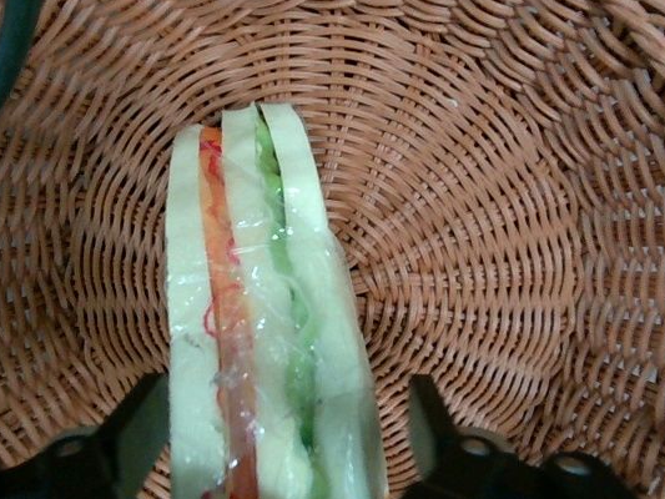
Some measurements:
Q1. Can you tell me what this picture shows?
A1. A sandwich in clear plastic wrap sits in a brown wicker basket, with the dark jaws of a gripper on either side of its lower end.

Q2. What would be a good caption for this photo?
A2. A gripper reaches for a wrapped sandwich in a woven basket.

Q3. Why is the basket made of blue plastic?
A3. It isn't blue plastic; the basket is brown woven wicker.

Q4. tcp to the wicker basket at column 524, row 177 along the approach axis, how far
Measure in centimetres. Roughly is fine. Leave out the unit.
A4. 4

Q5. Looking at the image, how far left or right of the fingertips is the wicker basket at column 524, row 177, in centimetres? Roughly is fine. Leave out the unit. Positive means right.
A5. 9

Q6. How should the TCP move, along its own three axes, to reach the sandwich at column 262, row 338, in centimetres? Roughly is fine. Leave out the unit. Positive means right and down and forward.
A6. [-1, -3, -3]

